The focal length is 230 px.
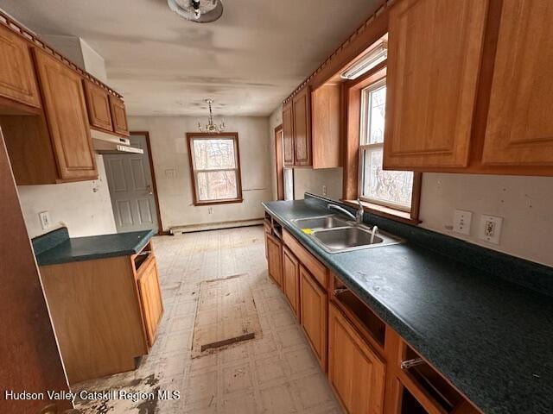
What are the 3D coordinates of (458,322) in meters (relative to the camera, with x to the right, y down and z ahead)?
(0.60, 0.38, 0.75)

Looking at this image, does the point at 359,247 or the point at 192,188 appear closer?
the point at 359,247

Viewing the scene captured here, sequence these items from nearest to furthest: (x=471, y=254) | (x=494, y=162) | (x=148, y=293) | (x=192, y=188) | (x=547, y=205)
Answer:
(x=494, y=162) → (x=547, y=205) → (x=471, y=254) → (x=148, y=293) → (x=192, y=188)

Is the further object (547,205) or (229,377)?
(229,377)

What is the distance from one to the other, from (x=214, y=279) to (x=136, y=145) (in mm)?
3382

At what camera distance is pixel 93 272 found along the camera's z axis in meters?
1.51

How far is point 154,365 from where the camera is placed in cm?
171

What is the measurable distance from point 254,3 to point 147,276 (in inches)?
83.3

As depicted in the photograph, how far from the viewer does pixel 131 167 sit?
4.57 meters

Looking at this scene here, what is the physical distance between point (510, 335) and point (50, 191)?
8.70ft

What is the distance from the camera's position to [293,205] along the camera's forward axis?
2.78 meters

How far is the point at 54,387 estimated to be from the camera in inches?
24.7

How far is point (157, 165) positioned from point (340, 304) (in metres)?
4.70

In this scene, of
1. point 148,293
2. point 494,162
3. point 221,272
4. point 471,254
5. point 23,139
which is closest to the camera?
point 494,162

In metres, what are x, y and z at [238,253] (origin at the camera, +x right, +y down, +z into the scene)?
(-0.64, 0.77, 3.79)

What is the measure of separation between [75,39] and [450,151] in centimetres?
266

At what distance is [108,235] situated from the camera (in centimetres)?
188

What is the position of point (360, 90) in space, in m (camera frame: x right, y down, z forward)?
(0.76, -1.05, 2.04)

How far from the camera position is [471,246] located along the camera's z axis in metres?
1.10

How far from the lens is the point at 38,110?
4.24 feet

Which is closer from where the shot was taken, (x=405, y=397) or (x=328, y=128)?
(x=405, y=397)

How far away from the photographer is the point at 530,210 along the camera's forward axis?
899mm

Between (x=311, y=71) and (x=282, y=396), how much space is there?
3.05m
